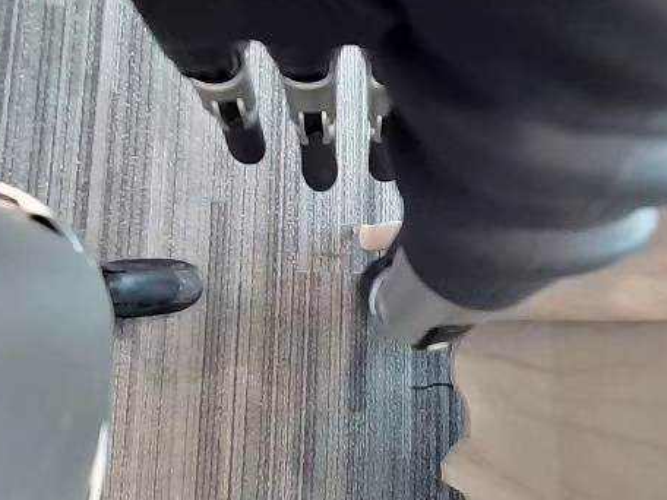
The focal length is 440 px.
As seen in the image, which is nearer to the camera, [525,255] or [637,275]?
[525,255]

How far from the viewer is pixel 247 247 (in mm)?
583

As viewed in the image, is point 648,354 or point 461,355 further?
point 461,355

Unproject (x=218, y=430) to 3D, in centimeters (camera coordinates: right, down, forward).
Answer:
(-13.9, 22.0, 55.8)

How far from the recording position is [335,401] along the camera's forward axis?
0.605 meters

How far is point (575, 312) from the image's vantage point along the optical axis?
323 mm

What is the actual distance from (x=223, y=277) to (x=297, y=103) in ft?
1.472

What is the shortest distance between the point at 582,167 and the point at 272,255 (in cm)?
55.0

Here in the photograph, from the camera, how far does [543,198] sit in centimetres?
5.9

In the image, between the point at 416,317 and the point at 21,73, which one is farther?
the point at 21,73

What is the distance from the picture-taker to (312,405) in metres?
0.595

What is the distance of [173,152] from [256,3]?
0.540 m

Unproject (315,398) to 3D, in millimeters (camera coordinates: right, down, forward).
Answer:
(-23, 197, 597)

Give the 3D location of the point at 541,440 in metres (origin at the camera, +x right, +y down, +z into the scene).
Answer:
(0.175, 0.160, 0.365)

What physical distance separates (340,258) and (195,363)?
0.226 meters

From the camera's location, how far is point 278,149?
603mm

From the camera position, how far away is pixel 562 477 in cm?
34.6

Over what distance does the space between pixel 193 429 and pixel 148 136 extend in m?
0.357

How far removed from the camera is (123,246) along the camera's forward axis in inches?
21.15

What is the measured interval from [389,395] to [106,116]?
51.4 cm

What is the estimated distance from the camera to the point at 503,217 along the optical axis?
0.065m

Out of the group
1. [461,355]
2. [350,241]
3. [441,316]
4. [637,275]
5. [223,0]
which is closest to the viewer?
[223,0]

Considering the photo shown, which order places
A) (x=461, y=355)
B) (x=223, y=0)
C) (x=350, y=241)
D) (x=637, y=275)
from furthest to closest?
(x=350, y=241), (x=461, y=355), (x=637, y=275), (x=223, y=0)
